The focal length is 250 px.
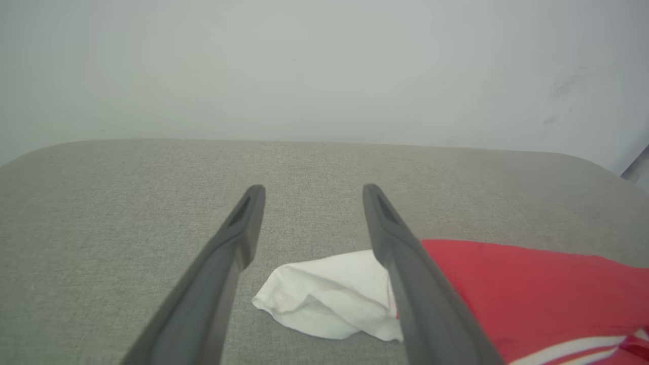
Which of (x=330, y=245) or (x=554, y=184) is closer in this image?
(x=330, y=245)

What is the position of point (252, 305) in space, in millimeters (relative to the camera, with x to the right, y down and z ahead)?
(-52, 99, 187)

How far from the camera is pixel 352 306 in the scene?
0.175 metres

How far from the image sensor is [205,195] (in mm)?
279

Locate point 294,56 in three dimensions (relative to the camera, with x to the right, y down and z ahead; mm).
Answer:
(-54, -236, 491)

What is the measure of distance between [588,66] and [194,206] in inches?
36.32

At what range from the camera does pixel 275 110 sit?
0.549 meters

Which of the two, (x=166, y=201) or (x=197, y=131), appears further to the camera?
(x=197, y=131)

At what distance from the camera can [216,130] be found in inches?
22.00

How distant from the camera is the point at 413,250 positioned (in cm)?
7.2

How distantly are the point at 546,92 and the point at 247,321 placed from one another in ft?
2.717

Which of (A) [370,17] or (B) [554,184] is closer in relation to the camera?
(B) [554,184]

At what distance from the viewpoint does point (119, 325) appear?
0.167m

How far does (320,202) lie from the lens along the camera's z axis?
0.287 metres

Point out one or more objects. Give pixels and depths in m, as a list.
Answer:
- pale wall (324,61): 0.503 m

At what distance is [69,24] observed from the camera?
0.410m

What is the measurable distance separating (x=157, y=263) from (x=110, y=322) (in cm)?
5.0

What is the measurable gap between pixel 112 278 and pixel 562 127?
1015mm
